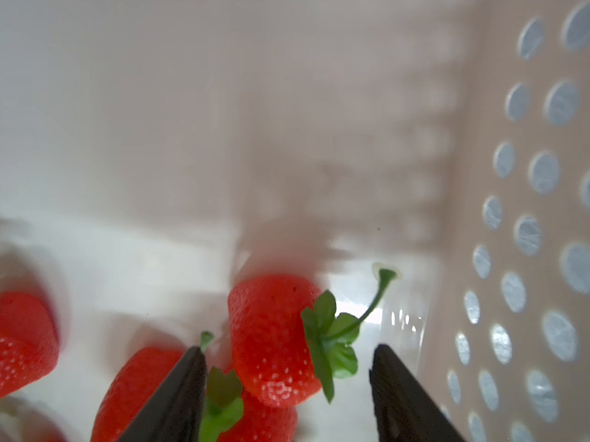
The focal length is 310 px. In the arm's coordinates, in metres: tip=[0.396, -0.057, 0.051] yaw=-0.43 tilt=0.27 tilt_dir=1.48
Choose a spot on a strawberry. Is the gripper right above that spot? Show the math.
Strawberry: at (269, 342)
Where the gripper would land: (296, 329)
Error right in the picture: about -0.010 m
Error up in the picture: about -0.005 m
Picture right, in the arm's axes = (cos(yaw), sin(yaw)) = (cos(-0.43), sin(-0.43)) = (0.909, -0.417)
Picture up, in the arm's axes = (-sin(yaw), cos(yaw)) = (0.417, 0.909)
Move = error right * picture right + error up * picture up = -0.010 * (0.909, -0.417) + (-0.005) * (0.417, 0.909) = (-0.011, 0.000) m
Goal = tip + move = (0.396, -0.057) + (-0.011, 0.000) = (0.385, -0.057) m
Length of the move = sqrt((-0.011)^2 + 0.000^2) = 0.011 m
Lined up (within 0.02 m)? 0.011 < 0.02, so yes
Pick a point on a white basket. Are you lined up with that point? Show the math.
White basket: at (144, 106)
Where the gripper would land: (296, 329)
Error right in the picture: about -0.058 m
Error up in the picture: about 0.073 m
Picture right, in the arm's axes = (cos(yaw), sin(yaw)) = (cos(-0.43), sin(-0.43)) = (0.909, -0.417)
Picture up, in the arm's axes = (-sin(yaw), cos(yaw)) = (0.417, 0.909)
Move = error right * picture right + error up * picture up = -0.058 * (0.909, -0.417) + 0.073 * (0.417, 0.909) = (-0.022, 0.091) m
Goal = tip + move = (0.396, -0.057) + (-0.022, 0.091) = (0.374, 0.034) m
Length of the move = sqrt((-0.022)^2 + 0.091^2) = 0.094 m
Lined up (within 0.02 m)? 0.094 >= 0.02, so no
